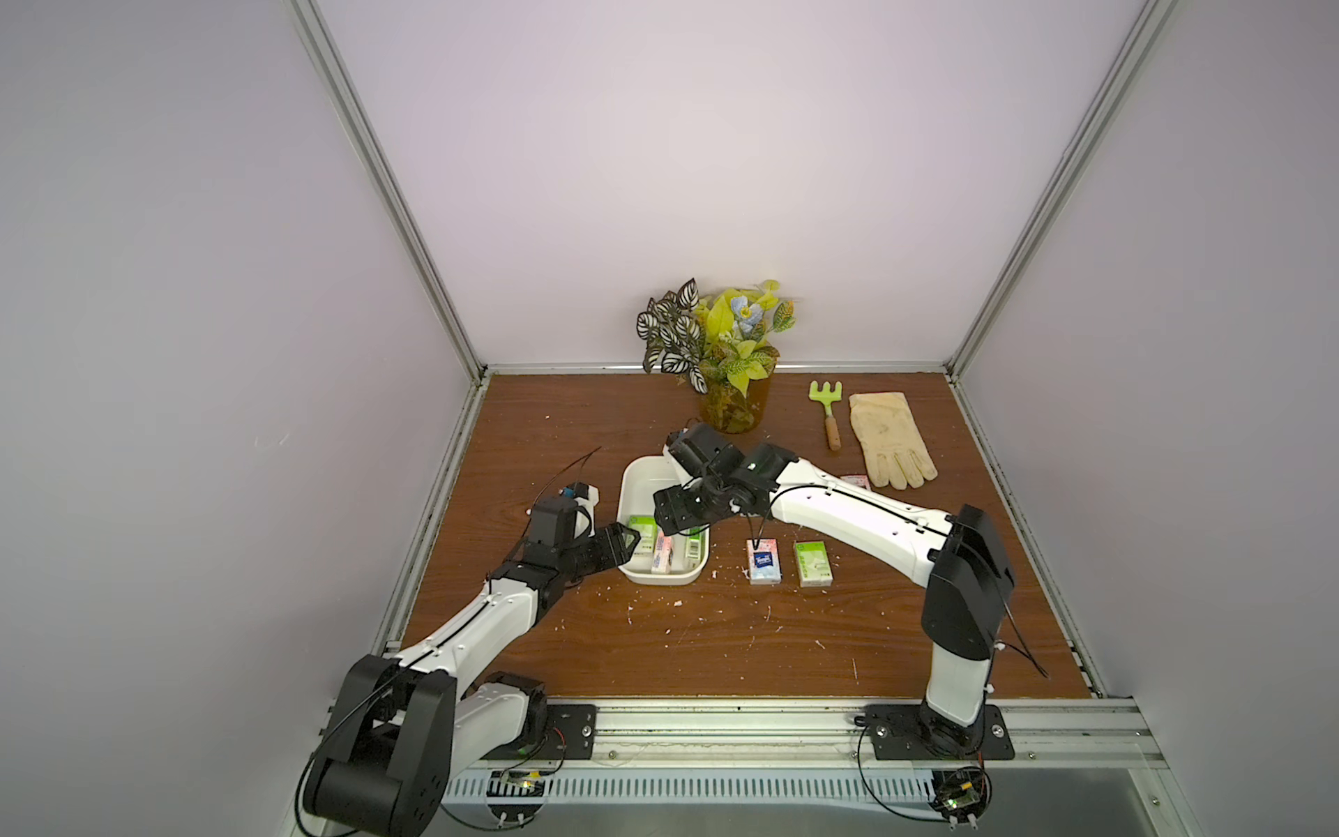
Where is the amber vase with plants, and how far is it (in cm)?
(722, 339), 98.4 cm
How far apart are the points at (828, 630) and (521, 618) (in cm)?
52.4
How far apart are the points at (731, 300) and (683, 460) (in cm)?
43.7
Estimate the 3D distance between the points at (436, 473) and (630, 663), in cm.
61.3
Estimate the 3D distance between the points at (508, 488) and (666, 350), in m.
0.427
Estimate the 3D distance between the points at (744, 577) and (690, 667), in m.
0.176
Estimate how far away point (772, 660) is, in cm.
82.1
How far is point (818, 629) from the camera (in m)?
0.855
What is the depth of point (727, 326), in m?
0.989
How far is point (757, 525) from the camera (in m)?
0.974
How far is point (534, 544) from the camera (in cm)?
69.2
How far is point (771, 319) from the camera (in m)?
0.995
